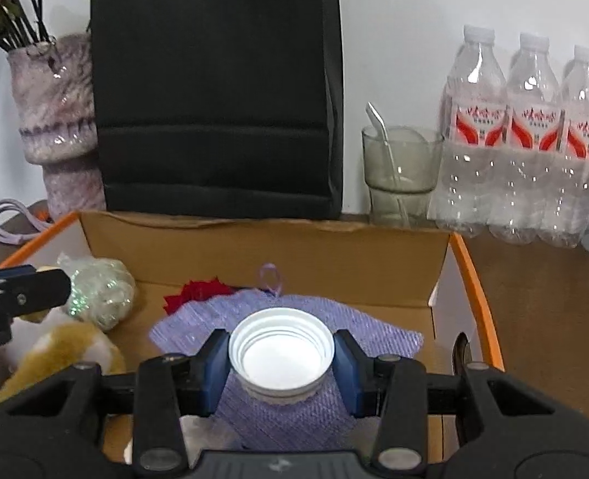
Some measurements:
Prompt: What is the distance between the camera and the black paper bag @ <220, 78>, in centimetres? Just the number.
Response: 34.7

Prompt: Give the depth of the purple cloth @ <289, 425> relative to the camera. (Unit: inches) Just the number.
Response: 6.3

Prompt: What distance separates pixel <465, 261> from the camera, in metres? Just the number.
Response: 0.245

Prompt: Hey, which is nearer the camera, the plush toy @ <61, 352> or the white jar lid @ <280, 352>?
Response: white jar lid

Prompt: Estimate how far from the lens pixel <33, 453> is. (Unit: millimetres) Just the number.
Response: 49

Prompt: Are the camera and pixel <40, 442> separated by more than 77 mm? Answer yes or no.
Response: no

